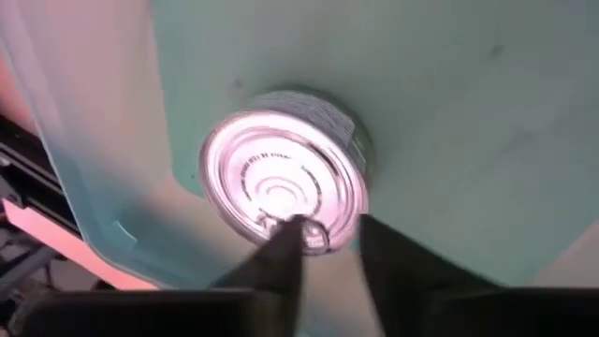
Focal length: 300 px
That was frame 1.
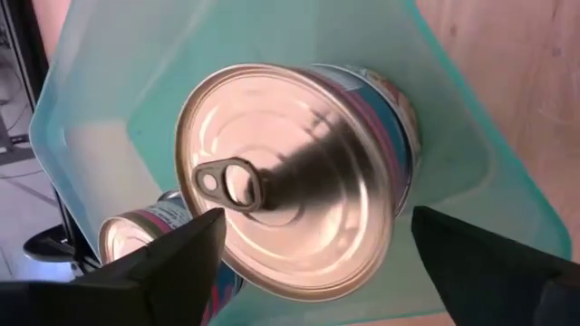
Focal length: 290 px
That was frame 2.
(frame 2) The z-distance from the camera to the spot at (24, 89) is 29.6 cm.
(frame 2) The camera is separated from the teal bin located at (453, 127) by 13.7 cm.
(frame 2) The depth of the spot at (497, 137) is 12.8 cm.
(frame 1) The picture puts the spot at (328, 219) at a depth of 13.5 cm.
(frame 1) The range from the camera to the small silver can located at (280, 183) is 13.3 cm.
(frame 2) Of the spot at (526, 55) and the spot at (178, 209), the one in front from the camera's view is the spot at (526, 55).
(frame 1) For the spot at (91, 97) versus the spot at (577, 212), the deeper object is the spot at (91, 97).
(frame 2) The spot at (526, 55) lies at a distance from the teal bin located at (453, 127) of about 3.8 cm.
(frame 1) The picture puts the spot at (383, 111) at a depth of 14.3 cm.
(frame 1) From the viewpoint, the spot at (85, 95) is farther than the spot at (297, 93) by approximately 5.7 cm.
